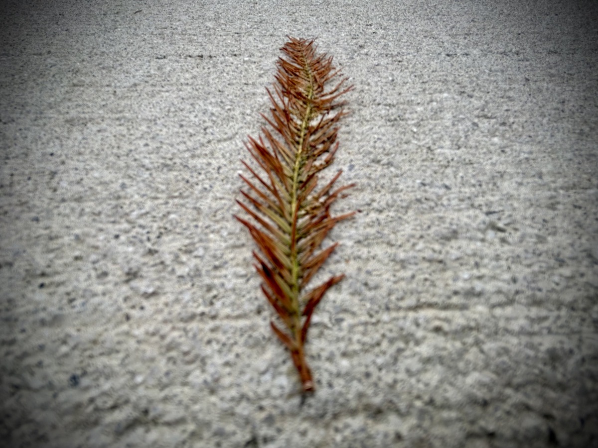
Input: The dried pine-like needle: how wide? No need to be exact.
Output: 0.02 meters
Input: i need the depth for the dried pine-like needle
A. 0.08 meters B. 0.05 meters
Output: A.
